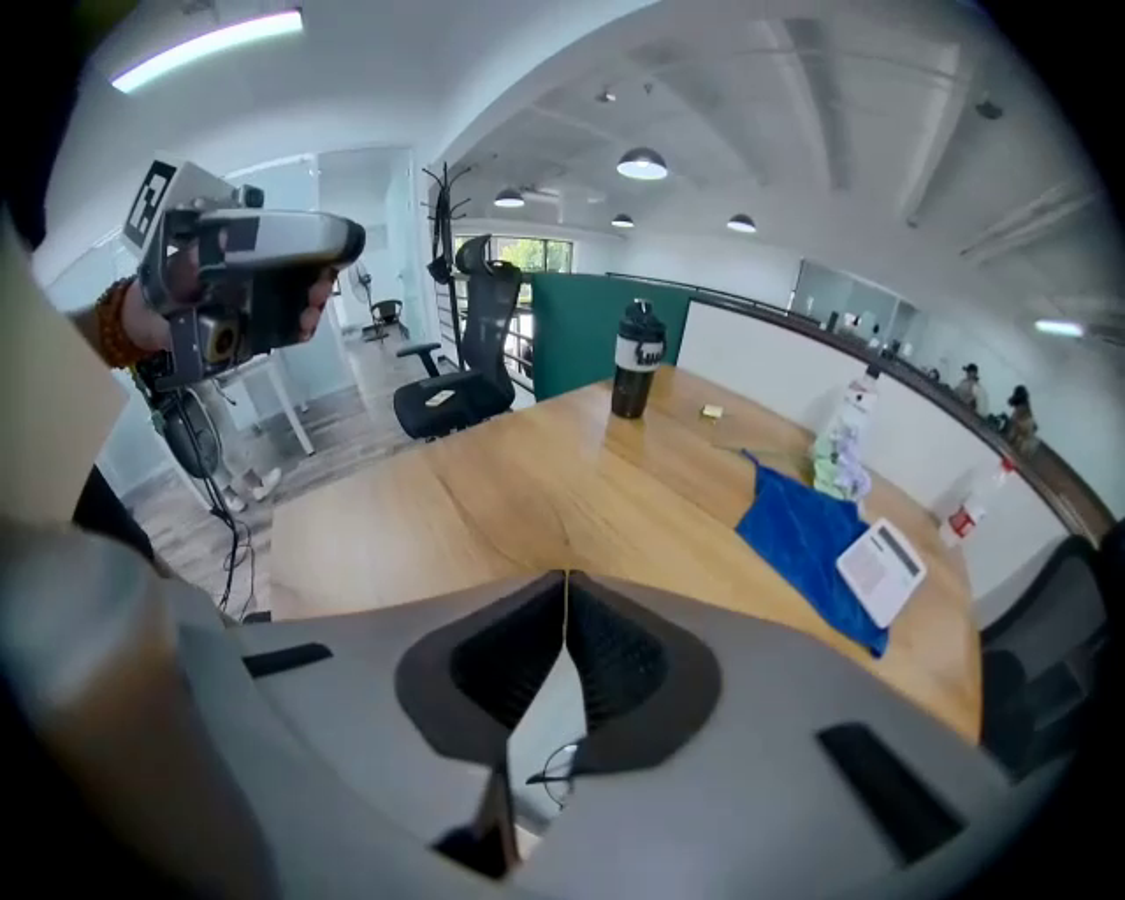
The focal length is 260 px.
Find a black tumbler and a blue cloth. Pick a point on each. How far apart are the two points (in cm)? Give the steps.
Black tumbler: at (637, 364), depth ≈ 43.4 cm
Blue cloth: at (800, 537), depth ≈ 27.3 cm
Offset in the image plane ≈ 32.3 cm
Depth offset = 43.4 − 27.3 = 16.1 cm
Total distance = √(offset in the image plane² + depth offset²) = √(32.3² + 16.1²) = 36.1 cm
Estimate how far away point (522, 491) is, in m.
0.355
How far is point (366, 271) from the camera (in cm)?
332.6
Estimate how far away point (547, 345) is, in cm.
114.2
